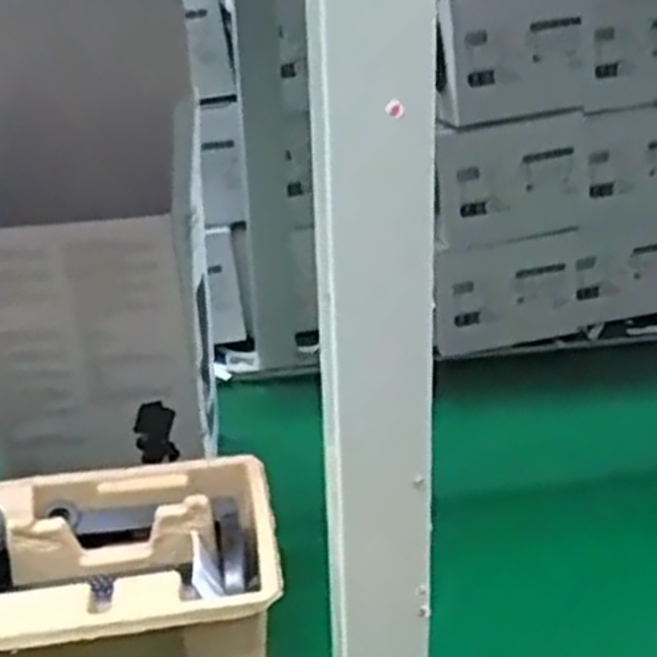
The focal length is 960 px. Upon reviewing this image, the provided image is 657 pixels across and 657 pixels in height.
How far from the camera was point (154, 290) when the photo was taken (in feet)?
2.256

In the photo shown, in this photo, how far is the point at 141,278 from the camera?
68.0 cm

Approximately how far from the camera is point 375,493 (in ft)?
1.270

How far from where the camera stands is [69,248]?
2.170ft

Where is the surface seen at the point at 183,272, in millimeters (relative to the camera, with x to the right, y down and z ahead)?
(-101, -40, 699)

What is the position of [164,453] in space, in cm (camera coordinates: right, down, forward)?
(-12.0, 9.4, 73.5)

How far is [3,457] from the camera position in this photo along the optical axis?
70.7cm

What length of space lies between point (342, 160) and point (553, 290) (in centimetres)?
67.3

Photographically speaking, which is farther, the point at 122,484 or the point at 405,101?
the point at 122,484

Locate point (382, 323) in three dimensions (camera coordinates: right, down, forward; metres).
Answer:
(0.021, -0.002, 0.361)

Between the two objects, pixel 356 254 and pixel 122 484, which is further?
pixel 122 484

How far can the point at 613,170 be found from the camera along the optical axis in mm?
957

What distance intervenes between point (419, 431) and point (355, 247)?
8.2 centimetres

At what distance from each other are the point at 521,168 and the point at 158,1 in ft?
1.215

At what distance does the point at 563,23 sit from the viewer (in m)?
0.891

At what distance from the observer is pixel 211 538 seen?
57.3cm

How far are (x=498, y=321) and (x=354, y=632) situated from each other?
0.599 m

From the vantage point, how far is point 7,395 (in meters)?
0.702

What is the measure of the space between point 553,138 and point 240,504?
51.5cm

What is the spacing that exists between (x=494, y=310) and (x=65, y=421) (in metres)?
0.441
